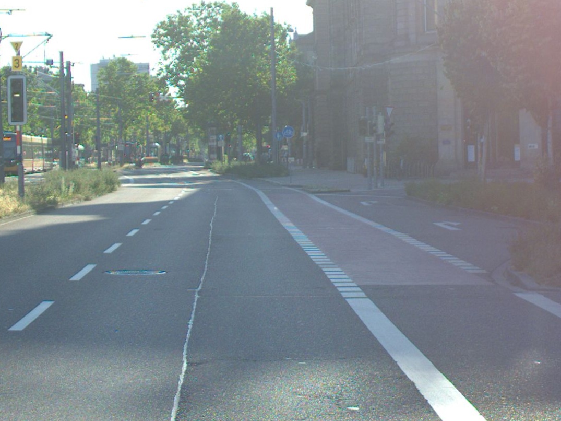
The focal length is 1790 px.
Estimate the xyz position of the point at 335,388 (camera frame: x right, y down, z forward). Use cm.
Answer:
(36, 115, 1169)

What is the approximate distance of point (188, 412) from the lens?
1057 centimetres

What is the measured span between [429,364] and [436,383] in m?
1.07

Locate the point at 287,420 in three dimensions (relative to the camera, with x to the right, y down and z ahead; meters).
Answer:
(0.04, 1.19, 10.23)

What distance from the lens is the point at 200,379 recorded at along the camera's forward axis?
39.8ft

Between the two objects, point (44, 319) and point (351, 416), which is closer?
point (351, 416)

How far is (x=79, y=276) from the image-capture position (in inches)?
844

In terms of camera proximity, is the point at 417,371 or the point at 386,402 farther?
the point at 417,371

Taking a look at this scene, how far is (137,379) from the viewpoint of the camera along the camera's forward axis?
1203 cm

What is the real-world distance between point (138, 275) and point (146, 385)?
9.96 m

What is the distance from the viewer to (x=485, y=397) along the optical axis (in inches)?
441

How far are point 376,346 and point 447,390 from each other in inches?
103

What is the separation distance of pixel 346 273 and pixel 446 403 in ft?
37.1

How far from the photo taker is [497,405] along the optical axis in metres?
10.9

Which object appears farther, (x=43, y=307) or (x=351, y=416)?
(x=43, y=307)

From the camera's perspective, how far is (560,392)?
11.5m

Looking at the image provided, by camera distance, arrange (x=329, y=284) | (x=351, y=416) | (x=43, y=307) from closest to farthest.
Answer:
(x=351, y=416), (x=43, y=307), (x=329, y=284)

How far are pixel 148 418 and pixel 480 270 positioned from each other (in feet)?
42.5

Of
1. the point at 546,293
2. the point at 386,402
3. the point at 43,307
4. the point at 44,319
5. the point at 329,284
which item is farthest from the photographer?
the point at 329,284

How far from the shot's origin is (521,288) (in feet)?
64.7

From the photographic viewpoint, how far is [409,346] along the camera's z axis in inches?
556

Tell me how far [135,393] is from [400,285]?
8.98 meters

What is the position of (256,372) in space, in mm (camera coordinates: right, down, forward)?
(-168, 1114, 12474)
